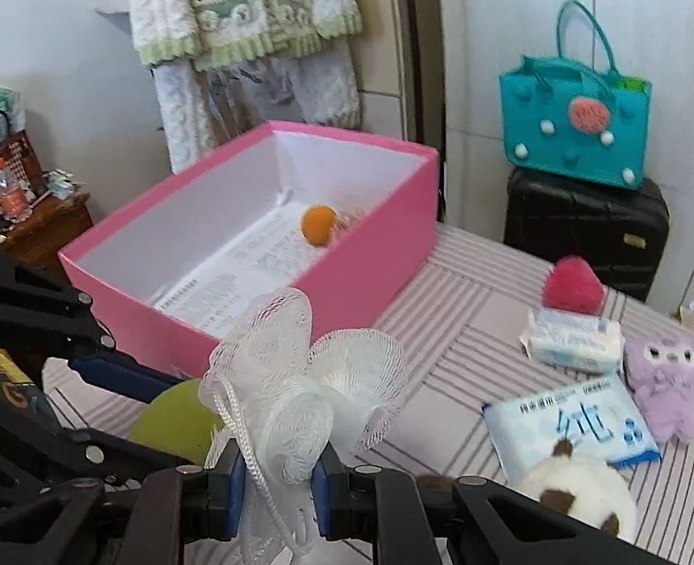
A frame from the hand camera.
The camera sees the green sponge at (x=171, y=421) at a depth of 0.188m.
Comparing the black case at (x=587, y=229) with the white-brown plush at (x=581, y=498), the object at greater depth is the black case.
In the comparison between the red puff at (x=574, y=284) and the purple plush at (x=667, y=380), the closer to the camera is the purple plush.
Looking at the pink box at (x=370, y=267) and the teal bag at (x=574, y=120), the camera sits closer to the pink box.
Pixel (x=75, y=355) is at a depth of 0.183m.
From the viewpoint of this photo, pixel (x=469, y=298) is 0.434m away.
